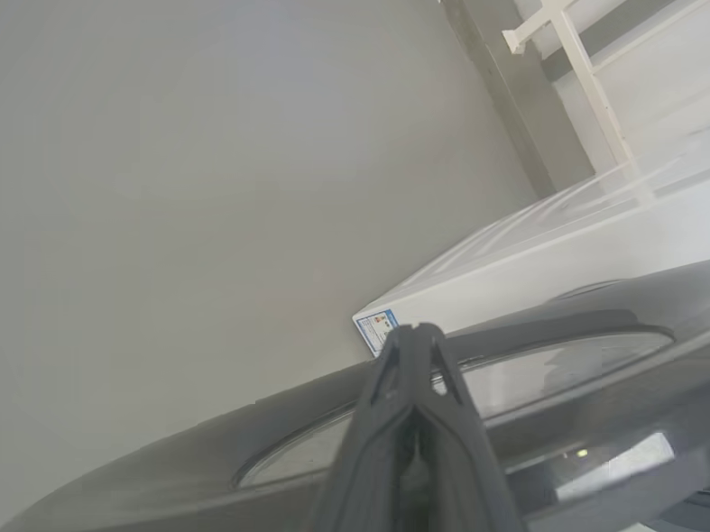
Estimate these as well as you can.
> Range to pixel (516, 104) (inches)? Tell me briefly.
Looks like 40.0 inches.
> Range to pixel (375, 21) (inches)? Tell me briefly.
Looks like 37.3 inches.
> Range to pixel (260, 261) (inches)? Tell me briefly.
Looks like 28.1 inches.
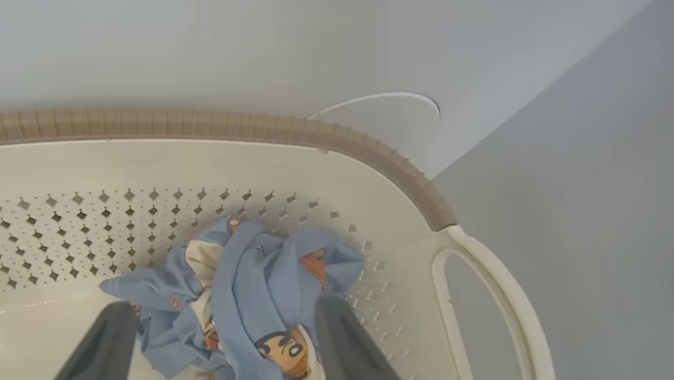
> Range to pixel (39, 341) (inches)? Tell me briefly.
Looks like 9.3 inches.
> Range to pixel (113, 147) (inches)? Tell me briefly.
Looks like 7.1 inches.
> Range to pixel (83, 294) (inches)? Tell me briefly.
Looks like 10.0 inches.
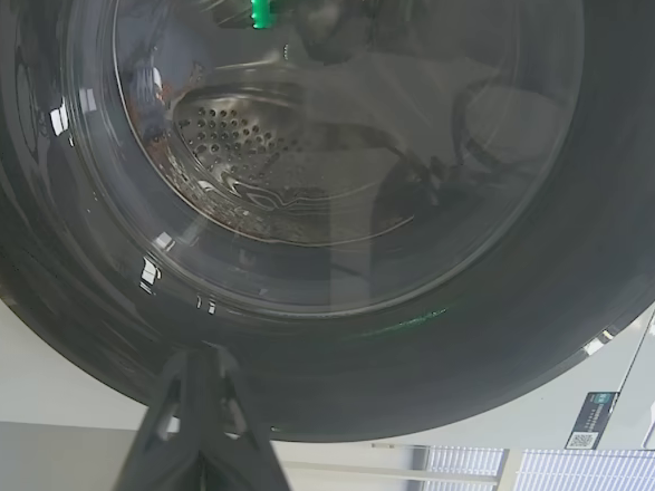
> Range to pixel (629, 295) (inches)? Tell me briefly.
Looks like 13.2 inches.
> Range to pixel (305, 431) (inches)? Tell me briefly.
Looks like 15.2 inches.
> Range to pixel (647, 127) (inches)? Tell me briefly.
Looks like 11.7 inches.
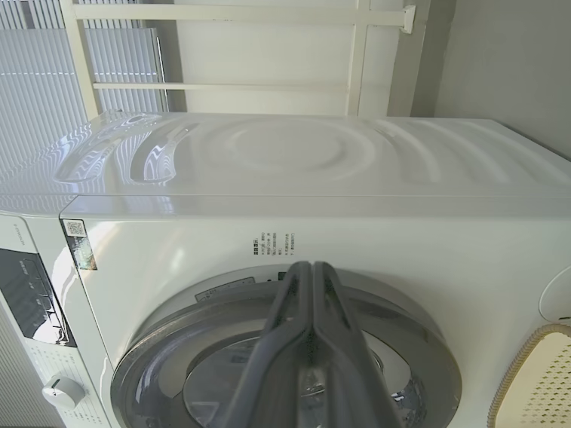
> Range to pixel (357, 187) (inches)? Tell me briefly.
Looks like 17.2 inches.
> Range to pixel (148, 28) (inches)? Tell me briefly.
Looks like 39.8 inches.
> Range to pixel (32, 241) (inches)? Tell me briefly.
Looks like 15.6 inches.
